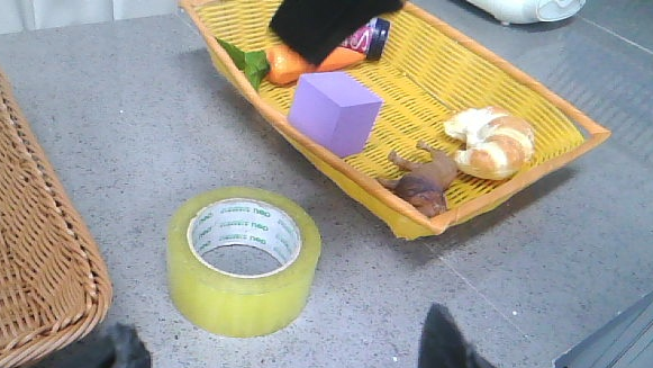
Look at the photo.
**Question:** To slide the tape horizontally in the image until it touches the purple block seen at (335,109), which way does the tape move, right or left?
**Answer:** right

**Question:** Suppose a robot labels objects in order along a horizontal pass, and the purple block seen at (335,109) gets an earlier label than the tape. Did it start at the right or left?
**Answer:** right

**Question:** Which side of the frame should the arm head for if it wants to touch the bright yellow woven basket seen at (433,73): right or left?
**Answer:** right

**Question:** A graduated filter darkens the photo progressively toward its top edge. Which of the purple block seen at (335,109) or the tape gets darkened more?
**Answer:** the purple block

